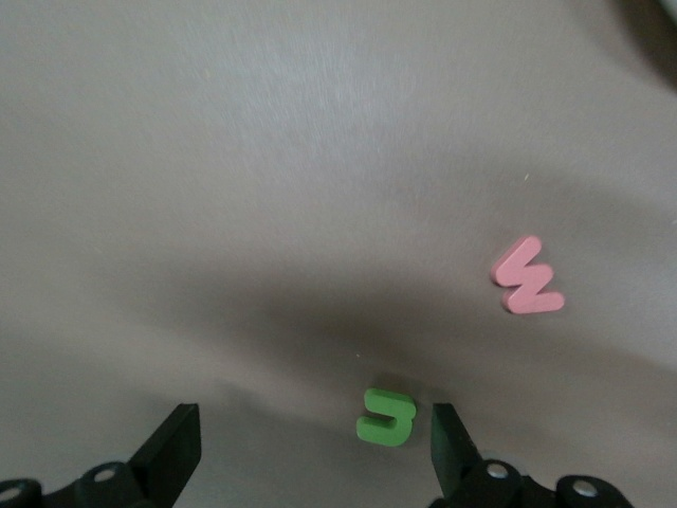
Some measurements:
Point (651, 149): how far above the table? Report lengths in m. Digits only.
0.000
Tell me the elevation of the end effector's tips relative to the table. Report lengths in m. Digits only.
0.027
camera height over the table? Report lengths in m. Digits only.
0.181
